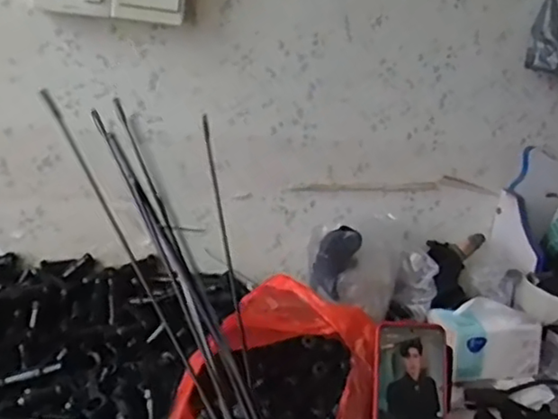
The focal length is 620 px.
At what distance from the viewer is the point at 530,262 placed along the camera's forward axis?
3.358ft

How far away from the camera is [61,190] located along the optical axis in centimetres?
87.1

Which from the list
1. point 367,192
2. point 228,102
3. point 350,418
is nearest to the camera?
point 350,418

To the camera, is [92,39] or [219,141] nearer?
[92,39]

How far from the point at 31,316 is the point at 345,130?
493 mm

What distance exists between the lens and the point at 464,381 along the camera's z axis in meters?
0.841

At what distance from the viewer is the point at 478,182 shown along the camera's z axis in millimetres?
1019

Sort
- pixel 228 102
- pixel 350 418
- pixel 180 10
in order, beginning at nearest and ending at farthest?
pixel 350 418, pixel 180 10, pixel 228 102

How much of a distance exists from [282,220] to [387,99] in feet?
0.819

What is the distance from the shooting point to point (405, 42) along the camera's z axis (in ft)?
2.978

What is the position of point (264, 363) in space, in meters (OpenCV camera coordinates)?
(-0.016, 0.188, 0.777)

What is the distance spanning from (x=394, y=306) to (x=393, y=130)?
0.274 metres

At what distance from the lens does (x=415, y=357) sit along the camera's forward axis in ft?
2.120

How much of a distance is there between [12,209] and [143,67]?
25.5 centimetres

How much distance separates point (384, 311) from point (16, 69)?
1.959 ft

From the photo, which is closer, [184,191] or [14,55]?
[14,55]

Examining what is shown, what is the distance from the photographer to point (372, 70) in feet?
3.017

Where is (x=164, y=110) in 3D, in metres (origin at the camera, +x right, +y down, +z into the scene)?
(-0.157, -0.138, 0.870)

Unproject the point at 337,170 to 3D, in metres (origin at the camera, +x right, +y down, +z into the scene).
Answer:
(0.092, -0.061, 0.957)

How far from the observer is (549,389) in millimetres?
849

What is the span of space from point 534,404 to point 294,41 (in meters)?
0.611

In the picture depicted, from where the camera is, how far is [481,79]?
0.969 m

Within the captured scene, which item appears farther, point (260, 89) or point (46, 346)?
point (260, 89)
